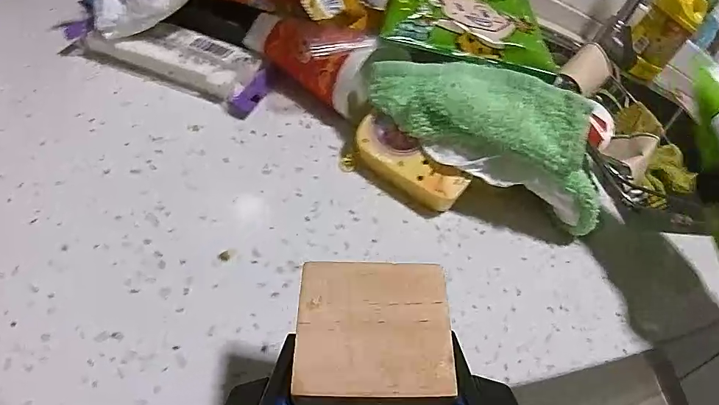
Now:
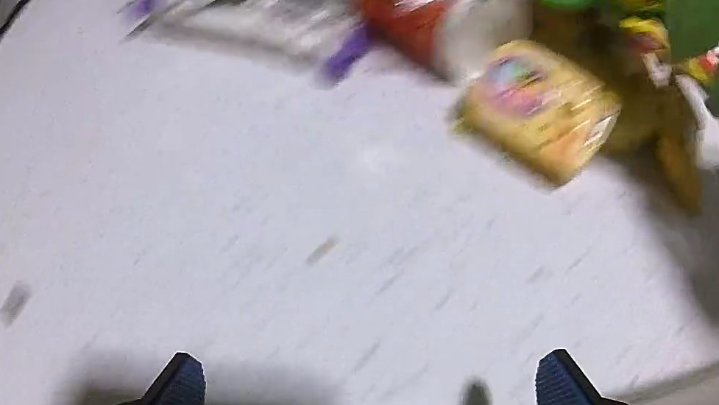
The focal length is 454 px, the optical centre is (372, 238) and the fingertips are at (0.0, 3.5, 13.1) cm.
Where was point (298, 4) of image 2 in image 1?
[213, 44]
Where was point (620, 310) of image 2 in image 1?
[492, 319]
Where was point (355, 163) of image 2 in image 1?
[256, 185]
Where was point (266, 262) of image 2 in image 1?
[176, 264]
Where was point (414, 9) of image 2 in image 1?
[318, 56]
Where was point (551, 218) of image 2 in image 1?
[428, 241]
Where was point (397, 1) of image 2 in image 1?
[303, 48]
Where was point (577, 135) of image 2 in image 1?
[450, 172]
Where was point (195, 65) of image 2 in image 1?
[118, 88]
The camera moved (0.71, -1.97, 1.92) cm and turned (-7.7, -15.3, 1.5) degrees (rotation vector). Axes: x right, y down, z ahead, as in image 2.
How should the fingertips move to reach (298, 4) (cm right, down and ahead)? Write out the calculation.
In image 1: (213, 44)
Lens distortion: too large to triangulate
Estimated depth ≈ 21.3 cm
Right of the camera ≈ -3.9 cm
Down from the camera ≈ -12.3 cm
From the fingertips = (right, down, depth) - fingertips = (-3.9, -12.3, 21.3) - (0.0, 3.5, 13.1) = (-3.9, -15.8, 8.2) cm
Is that point where the fingertips would close? no
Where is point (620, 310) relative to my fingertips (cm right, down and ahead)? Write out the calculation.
In image 1: (492, 319)
Lens distortion: too large to triangulate
Estimated depth ≈ 16.0 cm
Right of the camera ≈ 9.9 cm
Down from the camera ≈ 2.9 cm
From the fingertips = (right, down, depth) - fingertips = (9.9, 2.9, 16.0) - (0.0, 3.5, 13.1) = (9.9, -0.6, 2.9) cm
Is that point where the fingertips would close? no
